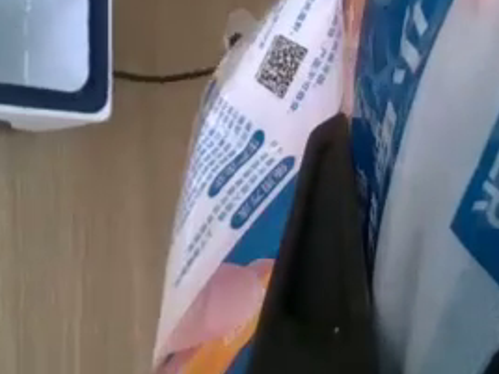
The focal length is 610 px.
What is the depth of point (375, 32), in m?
0.084
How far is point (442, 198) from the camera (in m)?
0.068
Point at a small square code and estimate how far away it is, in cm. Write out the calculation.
Location: (285, 53)
Edges: (268, 89), (292, 41)
Span in the image = √((292 - 268)² + (89 - 41)²) = 54 px
Physical span ≈ 1.1 cm
Depth = focal length × physical span / span in the image = 610 × 1.1 / 54 = 12.4 cm
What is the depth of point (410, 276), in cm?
7.0
